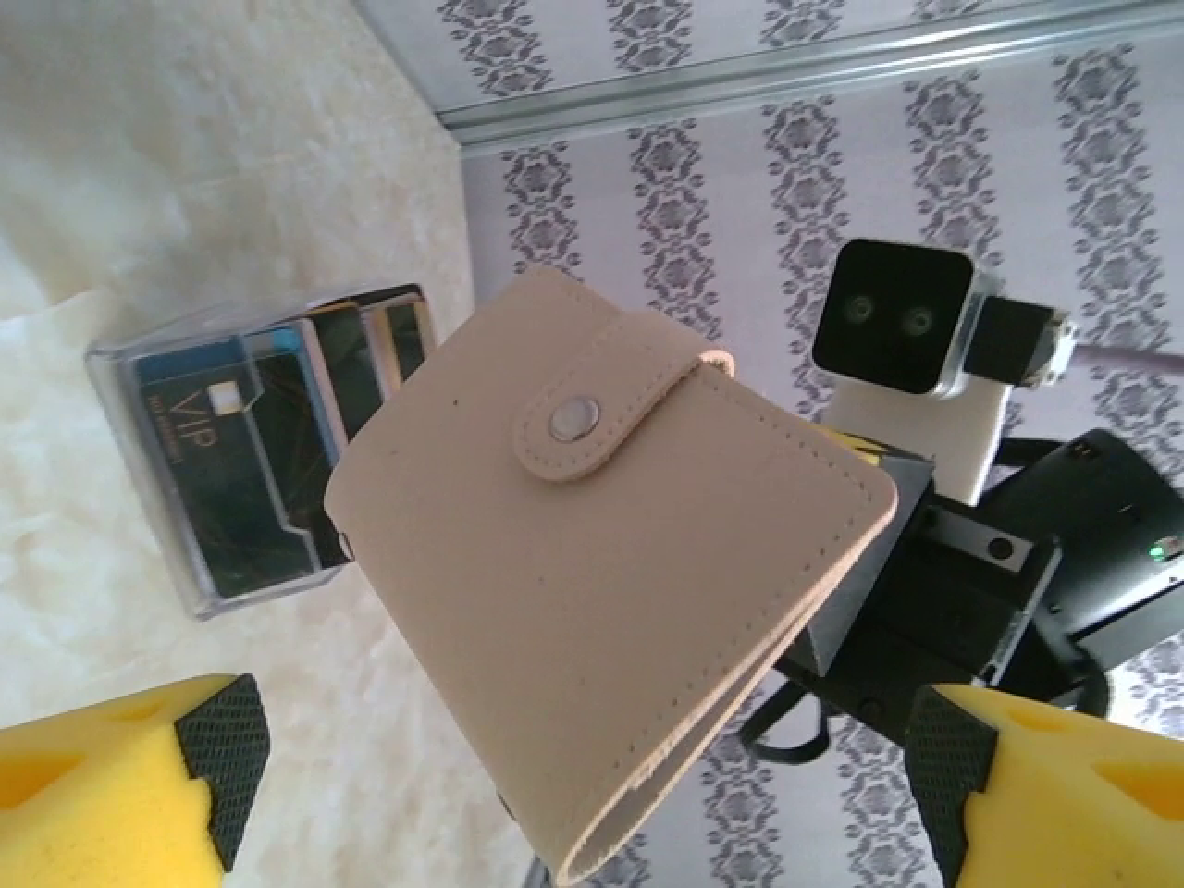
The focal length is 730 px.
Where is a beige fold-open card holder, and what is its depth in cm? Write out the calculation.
Location: (594, 531)
Endpoints: (444, 697), (724, 353)
Size in the image = √((724 - 444)² + (697 - 353)²) = 444 px
Real size ≈ 8.1 cm
Distance from the camera = focal length × real size / size in the image = 730 × 8.1 / 444 = 13.3 cm
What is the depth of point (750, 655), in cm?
10.5
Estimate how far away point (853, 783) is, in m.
0.698
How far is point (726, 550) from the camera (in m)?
0.112
